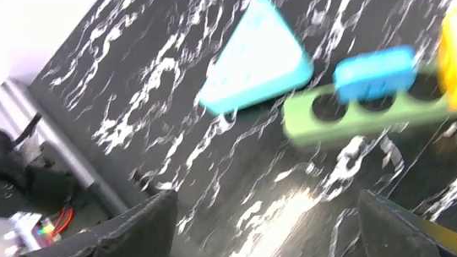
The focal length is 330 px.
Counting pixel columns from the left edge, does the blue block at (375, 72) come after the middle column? Yes
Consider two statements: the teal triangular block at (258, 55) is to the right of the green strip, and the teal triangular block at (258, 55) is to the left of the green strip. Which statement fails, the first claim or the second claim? The first claim
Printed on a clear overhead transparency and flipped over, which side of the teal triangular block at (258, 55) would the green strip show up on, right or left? Left
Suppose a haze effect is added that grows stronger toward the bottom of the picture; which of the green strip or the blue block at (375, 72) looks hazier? The green strip
